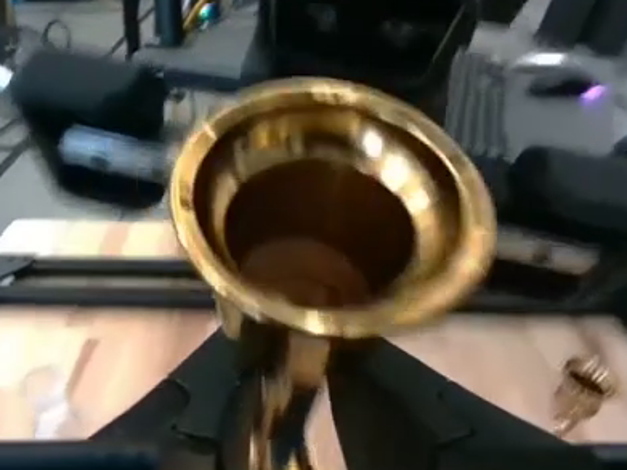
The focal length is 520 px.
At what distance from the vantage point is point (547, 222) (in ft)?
0.518

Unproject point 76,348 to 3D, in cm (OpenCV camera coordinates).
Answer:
(-25.6, 12.3, 52.9)

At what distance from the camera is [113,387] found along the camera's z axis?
491mm

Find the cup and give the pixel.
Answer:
(279, 409)

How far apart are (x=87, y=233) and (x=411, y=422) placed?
0.702 m

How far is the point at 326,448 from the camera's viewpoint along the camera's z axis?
454 mm

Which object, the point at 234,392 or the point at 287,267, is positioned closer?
the point at 234,392

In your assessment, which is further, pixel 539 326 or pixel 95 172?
pixel 539 326

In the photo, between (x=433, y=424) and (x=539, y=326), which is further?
(x=539, y=326)

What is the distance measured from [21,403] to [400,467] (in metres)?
0.512

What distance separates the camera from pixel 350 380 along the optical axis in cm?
8.9

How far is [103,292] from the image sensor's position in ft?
1.918

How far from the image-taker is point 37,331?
0.545m

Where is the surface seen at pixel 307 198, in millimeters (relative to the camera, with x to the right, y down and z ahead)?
(-1, -7, 93)

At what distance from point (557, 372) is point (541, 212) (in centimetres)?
44.1

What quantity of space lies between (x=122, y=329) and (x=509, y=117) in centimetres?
60.2

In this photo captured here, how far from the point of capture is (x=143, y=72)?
148 millimetres

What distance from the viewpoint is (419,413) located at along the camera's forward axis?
0.067 m
